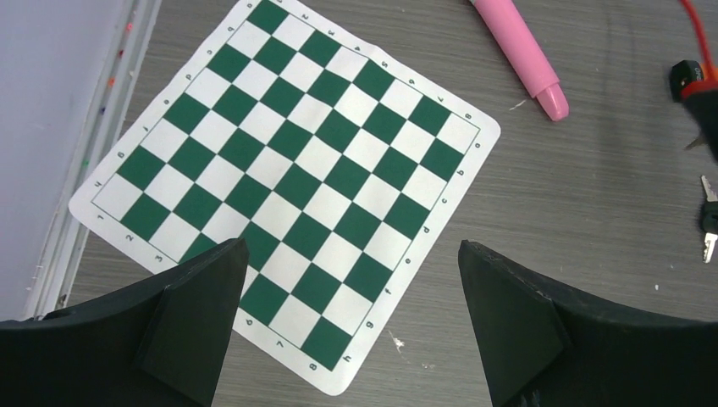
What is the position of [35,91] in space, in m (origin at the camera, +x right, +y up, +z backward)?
(-0.328, 0.114, -0.366)

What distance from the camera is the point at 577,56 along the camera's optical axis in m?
0.434

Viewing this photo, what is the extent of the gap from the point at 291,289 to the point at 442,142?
22.2cm

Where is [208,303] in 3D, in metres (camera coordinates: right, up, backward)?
(-0.046, -0.030, -0.111)

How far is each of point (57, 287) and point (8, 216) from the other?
0.275 feet

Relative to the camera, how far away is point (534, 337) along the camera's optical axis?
3.46 inches

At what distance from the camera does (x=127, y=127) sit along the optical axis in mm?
387

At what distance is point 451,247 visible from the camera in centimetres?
37.6

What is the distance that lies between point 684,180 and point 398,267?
0.339 m

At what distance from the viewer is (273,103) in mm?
399

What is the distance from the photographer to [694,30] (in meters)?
0.457

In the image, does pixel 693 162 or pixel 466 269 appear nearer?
pixel 466 269

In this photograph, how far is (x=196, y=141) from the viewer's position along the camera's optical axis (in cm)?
38.6

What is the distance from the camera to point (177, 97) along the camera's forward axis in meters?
0.396

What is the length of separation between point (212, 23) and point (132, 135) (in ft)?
0.514

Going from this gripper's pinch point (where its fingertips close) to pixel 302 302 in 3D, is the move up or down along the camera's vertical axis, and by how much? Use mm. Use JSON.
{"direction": "down", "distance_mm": 77}

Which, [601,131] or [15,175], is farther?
[601,131]

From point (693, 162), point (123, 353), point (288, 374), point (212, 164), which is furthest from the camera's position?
point (693, 162)

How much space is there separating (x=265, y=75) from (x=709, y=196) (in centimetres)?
51.1

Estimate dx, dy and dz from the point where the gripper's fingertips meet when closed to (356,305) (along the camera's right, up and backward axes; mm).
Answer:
(0, -81, -208)

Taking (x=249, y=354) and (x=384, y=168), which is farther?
(x=384, y=168)

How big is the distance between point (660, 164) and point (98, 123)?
636 mm

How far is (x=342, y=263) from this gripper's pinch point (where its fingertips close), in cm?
22.0

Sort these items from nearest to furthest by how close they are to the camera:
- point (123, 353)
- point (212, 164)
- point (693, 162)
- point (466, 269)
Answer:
point (123, 353), point (466, 269), point (212, 164), point (693, 162)

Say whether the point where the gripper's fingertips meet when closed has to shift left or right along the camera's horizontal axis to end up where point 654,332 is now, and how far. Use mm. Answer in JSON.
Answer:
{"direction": "right", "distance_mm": 46}

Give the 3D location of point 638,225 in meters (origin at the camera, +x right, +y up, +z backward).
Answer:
(0.302, -0.023, -0.391)

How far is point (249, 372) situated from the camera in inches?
13.42
